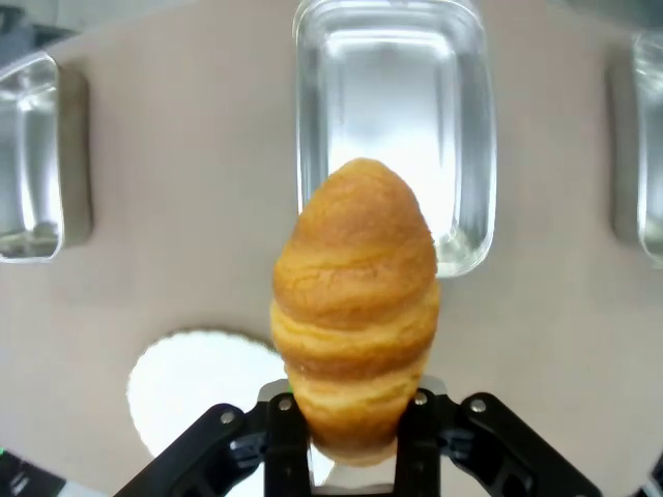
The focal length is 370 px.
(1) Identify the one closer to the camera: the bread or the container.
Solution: Closer: the bread
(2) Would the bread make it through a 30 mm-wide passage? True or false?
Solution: False
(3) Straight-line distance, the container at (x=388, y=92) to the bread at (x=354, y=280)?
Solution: Estimated: 225 mm.
